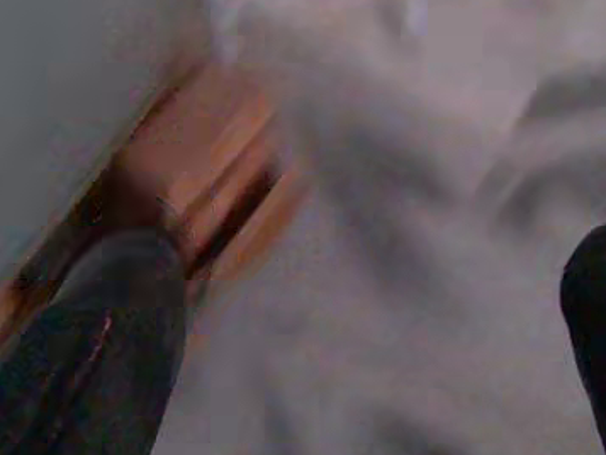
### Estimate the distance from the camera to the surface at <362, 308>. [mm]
899mm

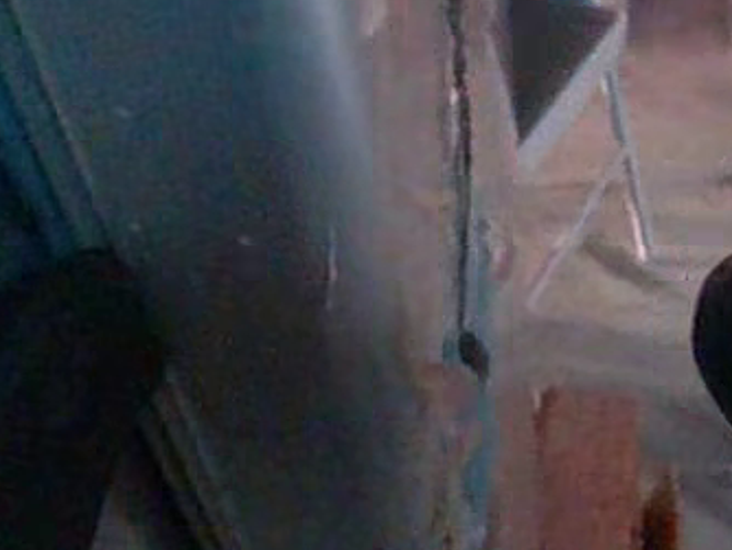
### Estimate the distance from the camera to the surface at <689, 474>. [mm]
971mm

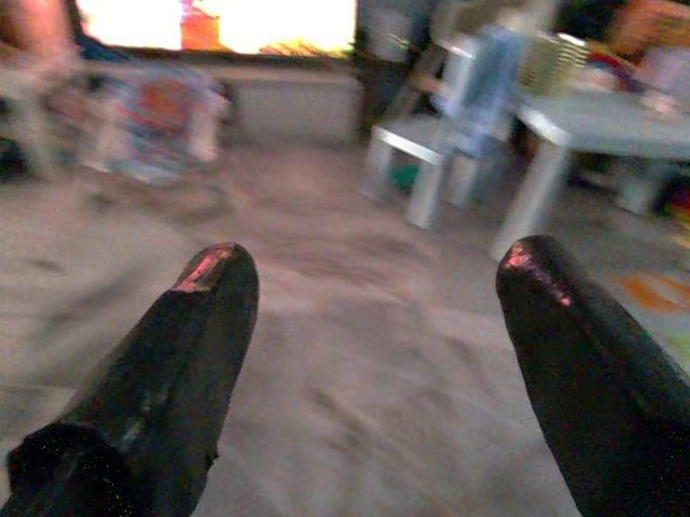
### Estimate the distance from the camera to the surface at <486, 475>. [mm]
855mm

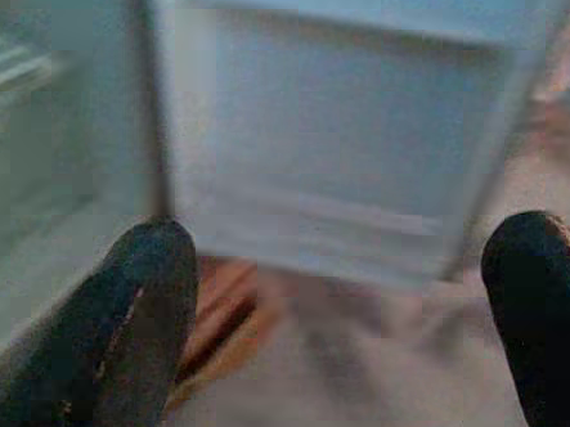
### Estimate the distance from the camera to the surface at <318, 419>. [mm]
847mm

